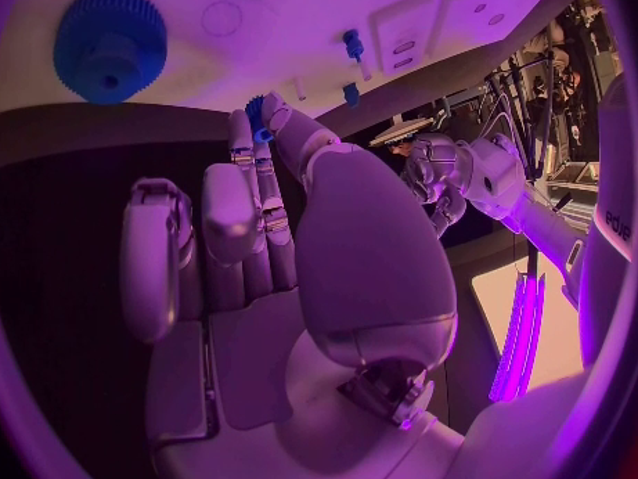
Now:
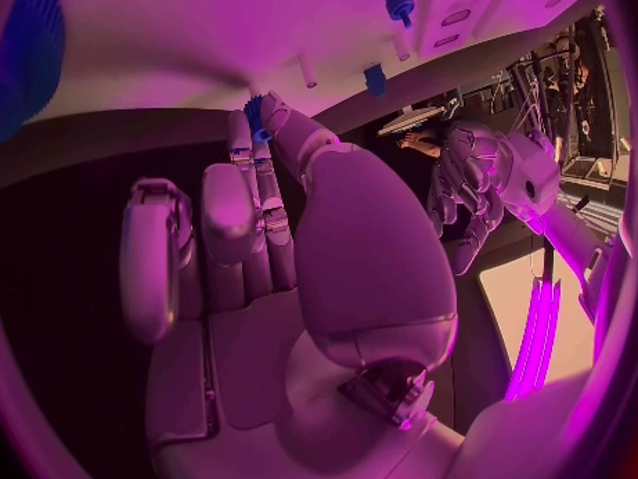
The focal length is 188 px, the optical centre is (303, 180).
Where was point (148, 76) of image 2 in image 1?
[198, 87]
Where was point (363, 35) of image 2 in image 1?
[336, 64]
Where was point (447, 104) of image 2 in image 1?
[436, 115]
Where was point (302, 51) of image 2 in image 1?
[295, 76]
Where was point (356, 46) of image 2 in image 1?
[333, 71]
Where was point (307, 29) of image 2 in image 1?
[298, 64]
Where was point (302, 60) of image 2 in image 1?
[295, 82]
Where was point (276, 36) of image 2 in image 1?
[278, 68]
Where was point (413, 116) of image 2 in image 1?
[402, 128]
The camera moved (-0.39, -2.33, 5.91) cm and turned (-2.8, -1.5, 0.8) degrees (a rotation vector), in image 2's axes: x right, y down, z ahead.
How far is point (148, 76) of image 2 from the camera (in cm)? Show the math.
Match in image 1: (198, 87)
Lens distortion: too large to triangulate
Depth by eye ≈ 6.9 cm
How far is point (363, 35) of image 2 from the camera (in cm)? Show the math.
Match in image 1: (336, 64)
Lens distortion: too large to triangulate
Depth by eye ≈ 10.9 cm
